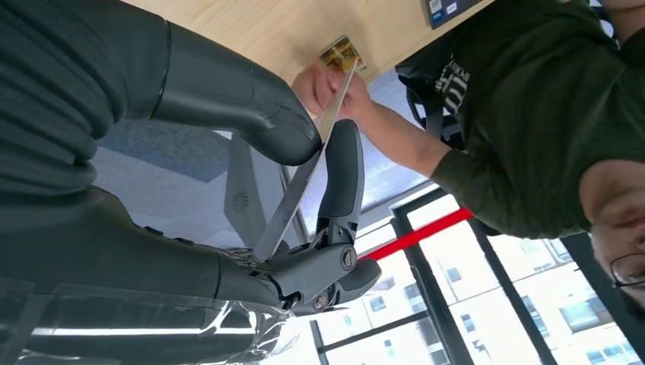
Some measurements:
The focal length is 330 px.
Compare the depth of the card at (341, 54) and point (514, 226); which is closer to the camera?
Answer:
The card at (341, 54).
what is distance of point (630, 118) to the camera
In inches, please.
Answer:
20.2 inches.
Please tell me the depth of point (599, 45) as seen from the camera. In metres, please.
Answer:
0.558 metres.
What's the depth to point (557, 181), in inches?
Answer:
22.1 inches.
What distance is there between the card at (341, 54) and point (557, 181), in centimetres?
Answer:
42.9 centimetres.
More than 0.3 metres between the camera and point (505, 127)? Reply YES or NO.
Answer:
YES.
